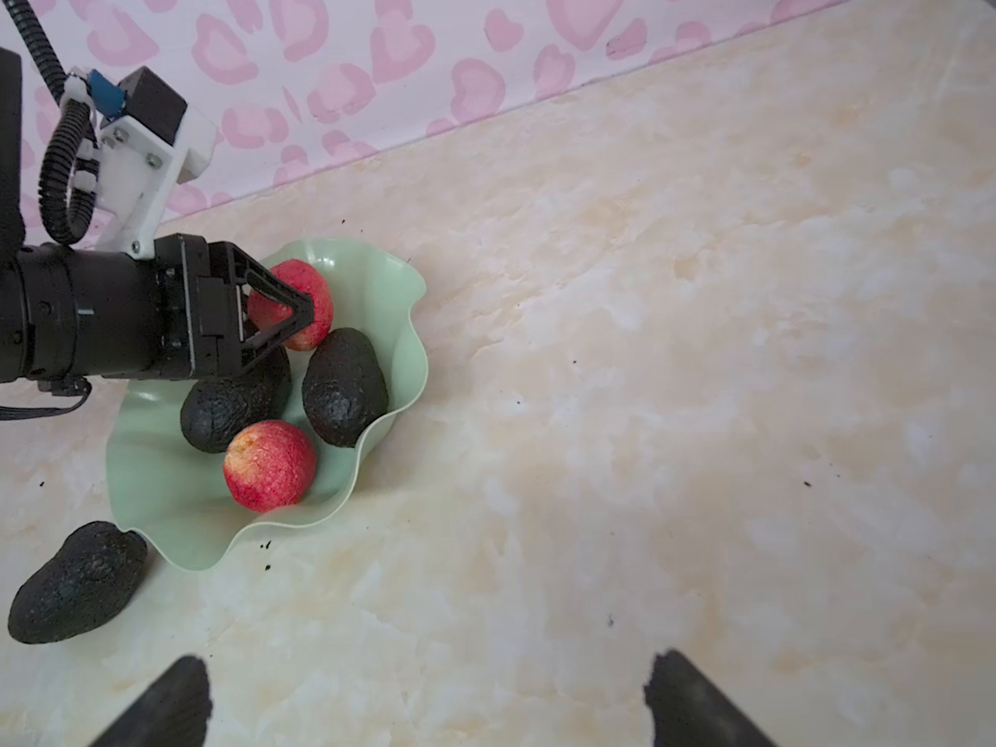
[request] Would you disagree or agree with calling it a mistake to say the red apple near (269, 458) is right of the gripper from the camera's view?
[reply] Agree
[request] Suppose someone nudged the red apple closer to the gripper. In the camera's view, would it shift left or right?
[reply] Right
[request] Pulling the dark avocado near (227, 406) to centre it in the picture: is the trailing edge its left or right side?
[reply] Left
